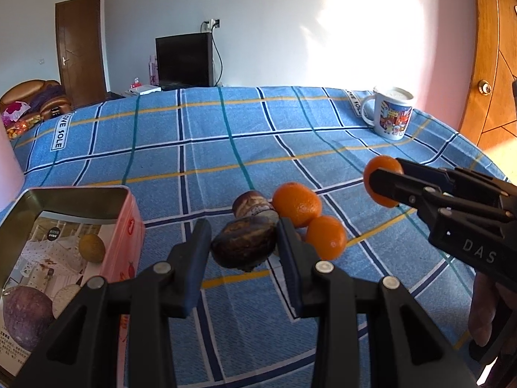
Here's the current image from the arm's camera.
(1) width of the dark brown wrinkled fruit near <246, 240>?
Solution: about 1.4 inches
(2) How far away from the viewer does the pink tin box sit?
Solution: about 6.7 inches
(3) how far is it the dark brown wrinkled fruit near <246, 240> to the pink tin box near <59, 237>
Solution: about 8.1 inches
